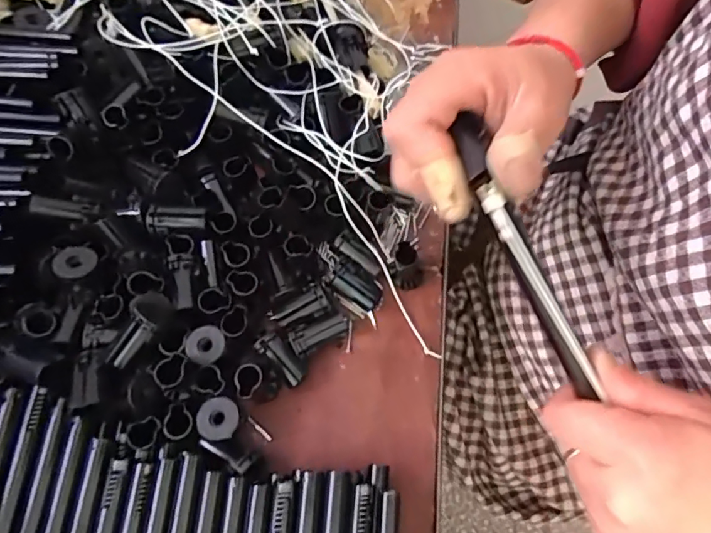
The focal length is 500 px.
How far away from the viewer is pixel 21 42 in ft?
1.14

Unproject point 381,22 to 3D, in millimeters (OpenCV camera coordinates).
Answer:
(24, -210, 425)

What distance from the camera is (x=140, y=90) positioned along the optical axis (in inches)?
14.19

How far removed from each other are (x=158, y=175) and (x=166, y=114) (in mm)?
55

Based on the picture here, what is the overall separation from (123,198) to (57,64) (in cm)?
9.5

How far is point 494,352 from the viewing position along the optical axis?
38.9 centimetres

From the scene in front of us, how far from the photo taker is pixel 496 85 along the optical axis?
19.7 centimetres

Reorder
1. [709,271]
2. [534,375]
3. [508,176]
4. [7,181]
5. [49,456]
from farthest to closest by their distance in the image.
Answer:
1. [534,375]
2. [7,181]
3. [49,456]
4. [709,271]
5. [508,176]

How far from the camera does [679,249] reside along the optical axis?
21.4 centimetres

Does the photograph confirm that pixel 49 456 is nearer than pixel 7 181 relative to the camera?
Yes

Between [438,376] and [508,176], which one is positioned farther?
[438,376]

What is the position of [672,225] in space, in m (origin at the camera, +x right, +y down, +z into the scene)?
(0.149, -0.019, 0.224)

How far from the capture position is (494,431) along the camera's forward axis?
363 millimetres

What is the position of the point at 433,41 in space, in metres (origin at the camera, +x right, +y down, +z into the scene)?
(0.066, -0.186, 0.405)

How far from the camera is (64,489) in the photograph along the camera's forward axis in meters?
0.27

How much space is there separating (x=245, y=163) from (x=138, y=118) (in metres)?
0.09

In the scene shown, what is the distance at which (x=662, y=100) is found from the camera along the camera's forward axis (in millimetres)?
234

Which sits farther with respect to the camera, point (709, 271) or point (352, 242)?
point (352, 242)

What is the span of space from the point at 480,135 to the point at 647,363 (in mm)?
188

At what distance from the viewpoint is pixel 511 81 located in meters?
0.20

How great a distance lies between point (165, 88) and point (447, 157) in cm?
25.1

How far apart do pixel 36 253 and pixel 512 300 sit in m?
0.31

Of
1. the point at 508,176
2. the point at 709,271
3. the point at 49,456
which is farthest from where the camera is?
the point at 49,456
